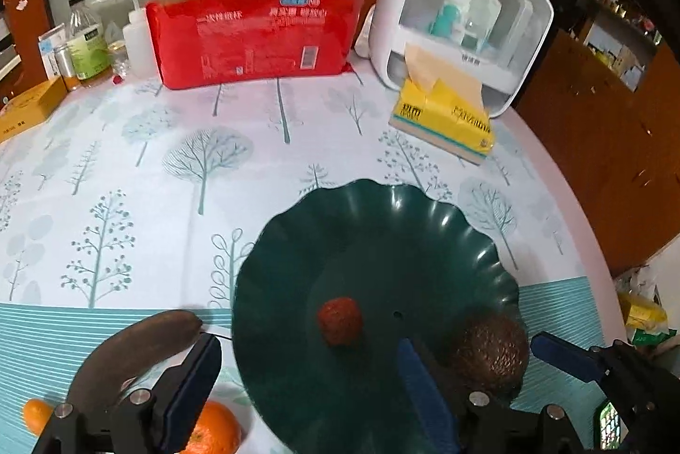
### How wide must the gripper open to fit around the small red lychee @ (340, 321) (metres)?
The small red lychee @ (340, 321): about 0.029 metres.

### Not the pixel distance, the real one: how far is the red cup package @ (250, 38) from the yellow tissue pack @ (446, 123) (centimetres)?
Best guess: 27.2 centimetres.

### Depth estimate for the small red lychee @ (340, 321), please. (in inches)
7.1 inches or so.

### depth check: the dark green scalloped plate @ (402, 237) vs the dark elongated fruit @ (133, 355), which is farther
The dark green scalloped plate is more distant.

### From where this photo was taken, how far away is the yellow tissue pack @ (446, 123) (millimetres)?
Its depth is about 298 millimetres.

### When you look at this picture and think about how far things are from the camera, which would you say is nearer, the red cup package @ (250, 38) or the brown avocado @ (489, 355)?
It's the brown avocado.

